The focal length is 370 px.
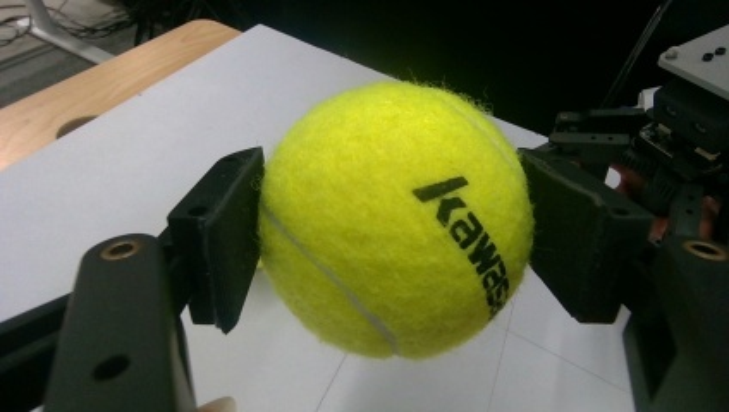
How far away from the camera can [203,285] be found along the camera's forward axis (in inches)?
3.05

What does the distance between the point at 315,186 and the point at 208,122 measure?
337 mm

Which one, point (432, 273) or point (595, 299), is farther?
point (595, 299)

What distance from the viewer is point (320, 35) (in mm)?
1254

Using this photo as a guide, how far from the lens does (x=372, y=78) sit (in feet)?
1.491

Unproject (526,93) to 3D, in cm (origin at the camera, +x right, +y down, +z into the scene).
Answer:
(39.5, -27.4, 90.2)

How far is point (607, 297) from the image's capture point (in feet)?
0.265

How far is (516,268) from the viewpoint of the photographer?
73mm

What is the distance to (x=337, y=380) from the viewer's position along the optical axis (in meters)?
0.226

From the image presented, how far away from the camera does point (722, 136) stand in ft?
0.671

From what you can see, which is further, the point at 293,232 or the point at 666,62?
the point at 666,62

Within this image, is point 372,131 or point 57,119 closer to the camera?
point 372,131

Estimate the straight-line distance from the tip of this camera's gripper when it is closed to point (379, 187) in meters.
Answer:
0.049

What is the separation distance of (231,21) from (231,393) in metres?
1.441

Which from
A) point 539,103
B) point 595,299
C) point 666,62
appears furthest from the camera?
point 539,103

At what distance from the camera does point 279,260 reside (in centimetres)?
7.3

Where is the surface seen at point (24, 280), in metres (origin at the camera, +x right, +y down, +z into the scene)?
(-0.216, 0.048, 0.236)

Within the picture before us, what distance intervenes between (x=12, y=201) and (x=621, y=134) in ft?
1.434

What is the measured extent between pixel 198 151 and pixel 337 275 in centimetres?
30.9

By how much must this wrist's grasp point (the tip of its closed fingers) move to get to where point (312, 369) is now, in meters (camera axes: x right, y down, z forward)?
(-0.037, 0.105, 0.120)

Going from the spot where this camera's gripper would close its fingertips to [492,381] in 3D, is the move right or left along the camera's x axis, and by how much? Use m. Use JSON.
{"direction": "right", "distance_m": 0.078}

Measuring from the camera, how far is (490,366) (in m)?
0.245

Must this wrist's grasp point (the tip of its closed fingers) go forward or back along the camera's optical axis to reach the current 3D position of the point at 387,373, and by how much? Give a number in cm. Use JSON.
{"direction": "forward", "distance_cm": 12.5}

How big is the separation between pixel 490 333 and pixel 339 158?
239mm

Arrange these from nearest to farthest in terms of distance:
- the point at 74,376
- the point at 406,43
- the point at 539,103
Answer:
the point at 74,376 → the point at 539,103 → the point at 406,43

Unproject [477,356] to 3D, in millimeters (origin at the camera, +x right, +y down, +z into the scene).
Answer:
(75, 100, 248)

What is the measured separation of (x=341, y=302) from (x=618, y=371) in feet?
0.908
